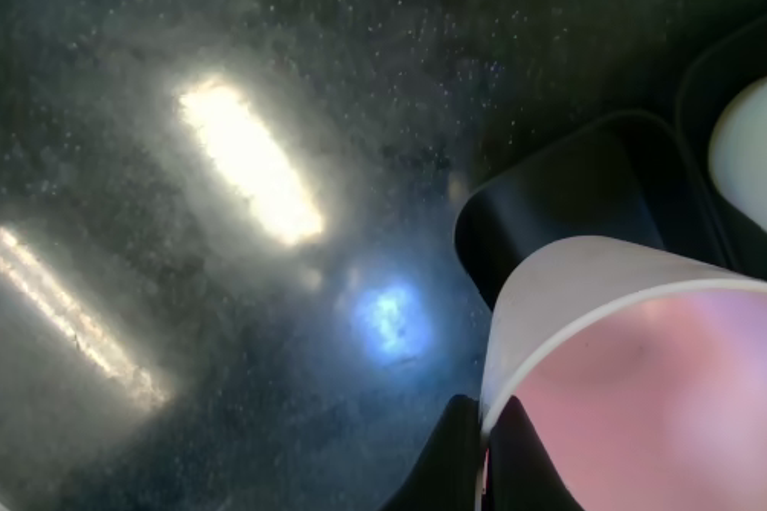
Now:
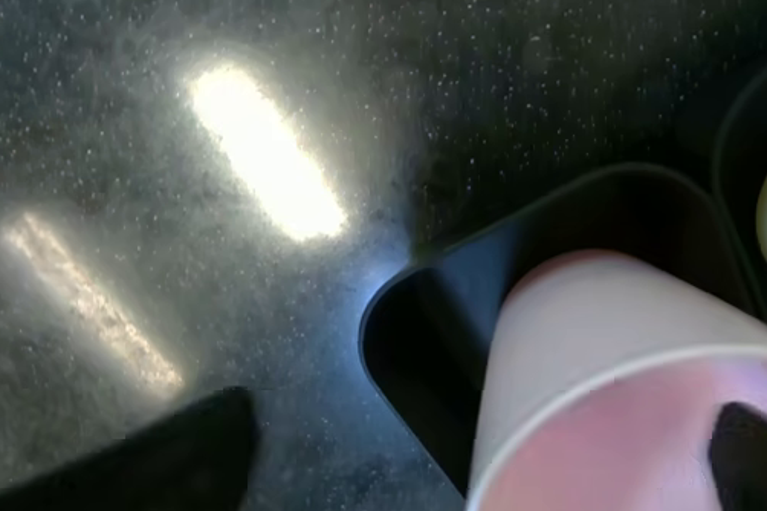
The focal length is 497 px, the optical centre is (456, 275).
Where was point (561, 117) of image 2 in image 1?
[574, 91]
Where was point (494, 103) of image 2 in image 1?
[529, 81]
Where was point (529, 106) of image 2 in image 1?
[552, 83]
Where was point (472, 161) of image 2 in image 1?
[513, 122]
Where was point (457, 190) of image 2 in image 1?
[502, 143]
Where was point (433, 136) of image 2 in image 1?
[487, 105]
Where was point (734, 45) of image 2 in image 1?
[688, 42]
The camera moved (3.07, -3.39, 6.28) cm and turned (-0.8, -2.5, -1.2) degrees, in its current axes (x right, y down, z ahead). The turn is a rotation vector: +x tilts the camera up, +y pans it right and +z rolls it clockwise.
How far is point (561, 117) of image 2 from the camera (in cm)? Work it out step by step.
Same point in image 1: (574, 91)
Lens distortion: small
Without the rotation = (574, 91) rotated by (0.8, 2.5, 1.2) degrees = (602, 84)
Disparity in x = 602 - 561 = 41 px
Pixels from centre = 602 - 456 = 146 px
Depth = (focal length * move right - pixels from centre * move ahead) / disparity = (497 * 3.07 - 146 * 6.28) / 41 = (1525.79 - 916.88) / 41 = 608.91 / 41 = 14.9 cm
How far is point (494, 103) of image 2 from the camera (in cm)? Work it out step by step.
Same point in image 1: (529, 81)
Lens distortion: small
Without the rotation = (529, 81) rotated by (0.8, 2.5, 1.2) degrees = (556, 73)
Disparity in x = 556 - 494 = 62 px
Pixels from centre = 556 - 456 = 100 px
Depth = (focal length * move right - pixels from centre * move ahead) / disparity = (497 * 3.07 - 100 * 6.28) / 62 = (1525.79 - 628) / 62 = 897.79 / 62 = 14.5 cm
